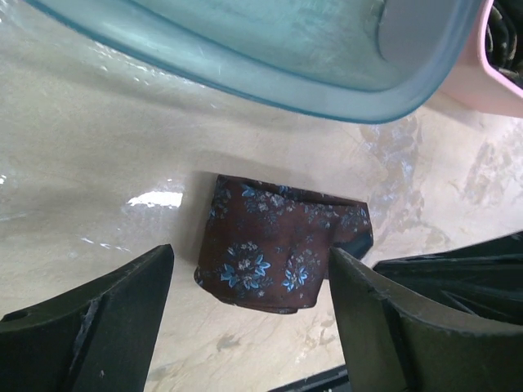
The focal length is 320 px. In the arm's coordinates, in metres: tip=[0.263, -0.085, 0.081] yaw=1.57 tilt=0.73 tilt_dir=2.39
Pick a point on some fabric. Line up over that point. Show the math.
Fabric: at (270, 236)
Where the gripper would land: (208, 217)
Gap right in the picture: about 0.026 m
Gap up in the picture: about -0.009 m
Picture right, in the arm's axes = (cos(yaw), sin(yaw)) = (cos(1.57), sin(1.57)) = (0.001, 1.000)
Picture up, in the arm's axes = (-sin(yaw), cos(yaw)) = (-1.000, 0.001)
Move = gap right * picture right + gap up * picture up = 0.026 * (0.001, 1.000) + (-0.009) * (-1.000, 0.001) = (0.009, 0.026) m
New position = tip + move = (0.263, -0.085) + (0.009, 0.026) = (0.272, -0.059) m
Distance to move = sqrt(0.009^2 + 0.026^2) = 0.028 m
Already lined up (within 0.02 m)? 0.028 >= 0.02, so no
